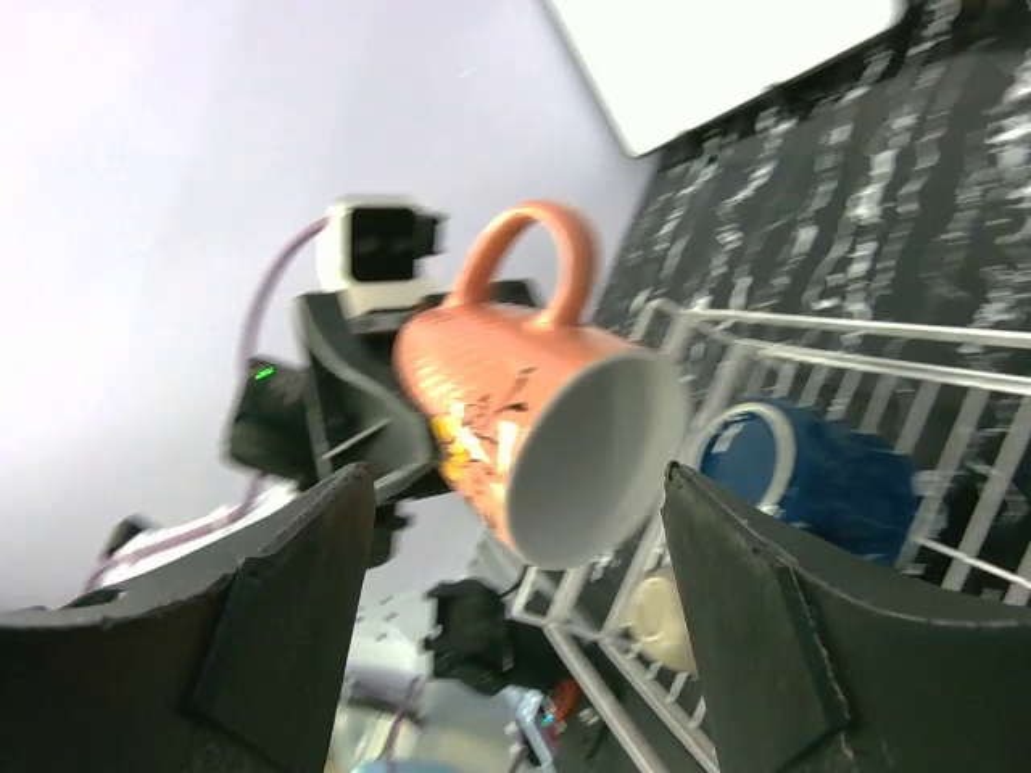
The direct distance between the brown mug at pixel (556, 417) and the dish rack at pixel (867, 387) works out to 33 centimeters.
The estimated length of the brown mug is 12 centimeters.
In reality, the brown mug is 7 centimeters wide.
